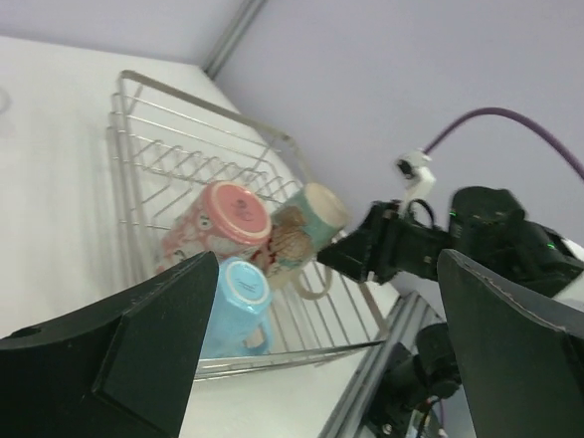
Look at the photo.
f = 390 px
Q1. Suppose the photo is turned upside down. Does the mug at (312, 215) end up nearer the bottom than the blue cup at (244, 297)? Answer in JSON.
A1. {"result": "yes"}

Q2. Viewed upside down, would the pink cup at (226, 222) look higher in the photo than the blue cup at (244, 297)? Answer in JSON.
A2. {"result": "no"}

